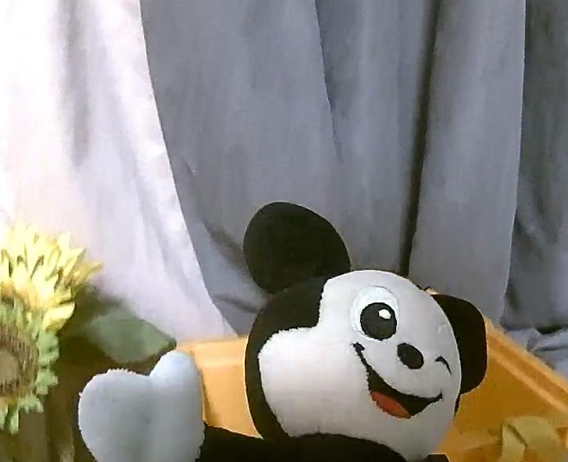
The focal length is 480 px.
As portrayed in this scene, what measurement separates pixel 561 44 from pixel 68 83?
46.6 cm

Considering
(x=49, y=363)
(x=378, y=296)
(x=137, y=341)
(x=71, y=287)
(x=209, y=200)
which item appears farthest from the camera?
(x=209, y=200)

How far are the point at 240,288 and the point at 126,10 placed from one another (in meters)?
0.316

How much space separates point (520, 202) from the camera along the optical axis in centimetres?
50.4

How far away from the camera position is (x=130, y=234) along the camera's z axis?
16.92 inches

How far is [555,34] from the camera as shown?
16.47 inches

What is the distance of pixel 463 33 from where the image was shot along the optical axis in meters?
0.387

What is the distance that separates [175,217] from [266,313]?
15.08 inches

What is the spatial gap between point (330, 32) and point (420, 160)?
0.150 meters

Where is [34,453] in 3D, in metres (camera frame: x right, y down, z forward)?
(-0.180, 0.142, 0.276)

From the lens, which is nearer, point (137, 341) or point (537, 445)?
point (537, 445)

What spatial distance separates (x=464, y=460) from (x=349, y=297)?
198 mm

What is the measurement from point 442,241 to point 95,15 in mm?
394

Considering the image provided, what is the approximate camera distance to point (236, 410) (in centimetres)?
39.7

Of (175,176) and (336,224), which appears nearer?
(336,224)

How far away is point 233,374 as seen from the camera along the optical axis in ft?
1.282

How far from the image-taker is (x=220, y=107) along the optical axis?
39.6 centimetres

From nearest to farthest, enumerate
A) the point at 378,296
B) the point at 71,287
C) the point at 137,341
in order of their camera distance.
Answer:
the point at 378,296, the point at 71,287, the point at 137,341

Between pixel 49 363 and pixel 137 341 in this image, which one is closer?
pixel 49 363

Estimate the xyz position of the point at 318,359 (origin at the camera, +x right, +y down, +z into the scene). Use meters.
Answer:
(0.008, 0.029, 0.106)

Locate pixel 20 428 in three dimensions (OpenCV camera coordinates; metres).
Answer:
(-0.178, 0.117, 0.261)

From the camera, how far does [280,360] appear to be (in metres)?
0.109

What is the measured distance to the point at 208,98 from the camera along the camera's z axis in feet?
1.312
